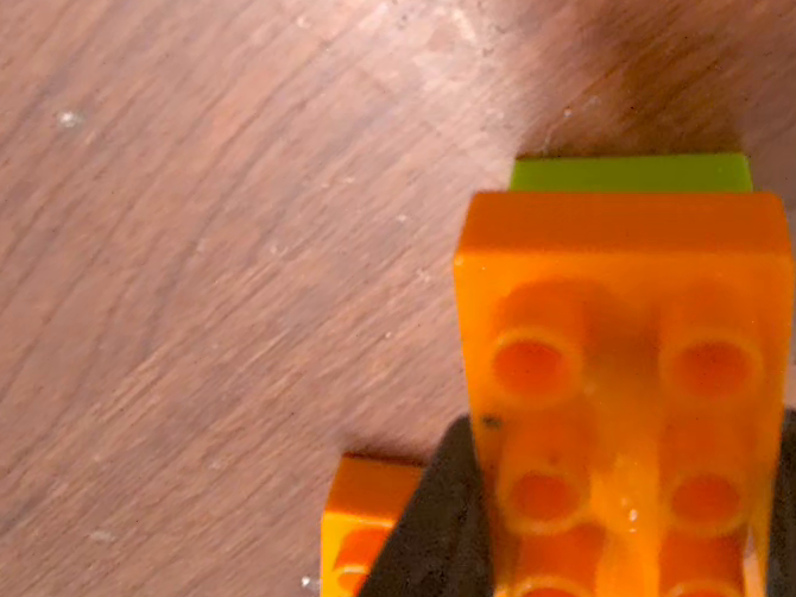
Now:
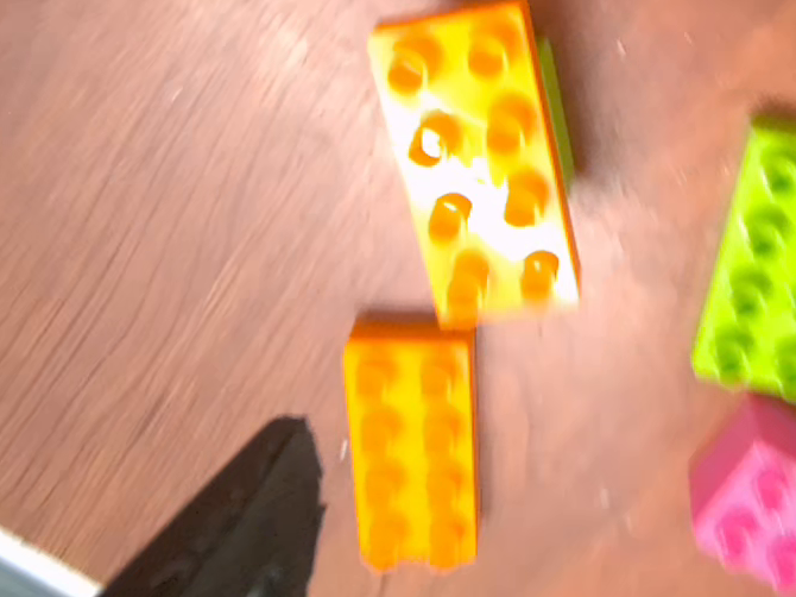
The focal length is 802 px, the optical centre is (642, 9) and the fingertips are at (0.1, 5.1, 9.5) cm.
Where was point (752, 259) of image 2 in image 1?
out of view
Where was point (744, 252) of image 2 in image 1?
out of view
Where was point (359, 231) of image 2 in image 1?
[367, 350]
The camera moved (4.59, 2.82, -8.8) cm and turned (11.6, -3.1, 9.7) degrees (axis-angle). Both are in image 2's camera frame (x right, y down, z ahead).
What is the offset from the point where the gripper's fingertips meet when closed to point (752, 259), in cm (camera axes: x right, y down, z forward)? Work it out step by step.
In image 1: out of view, so can't triangulate
Estimated depth ≈ 18.9 cm
Right of the camera ≈ 2.6 cm
Down from the camera ≈ 5.5 cm
Offset = (right, down, depth) - fingertips = (2.6, 5.5, 18.9) - (0.1, 5.1, 9.5) = (2.5, 0.4, 9.4) cm
Between the fingers? no
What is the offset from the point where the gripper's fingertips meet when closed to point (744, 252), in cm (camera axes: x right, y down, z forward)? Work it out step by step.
In image 1: out of view, so can't triangulate
Estimated depth ≈ 19.2 cm
Right of the camera ≈ 2.4 cm
Down from the camera ≈ 5.4 cm
Offset = (right, down, depth) - fingertips = (2.4, 5.4, 19.2) - (0.1, 5.1, 9.5) = (2.3, 0.3, 9.7) cm
Between the fingers? no
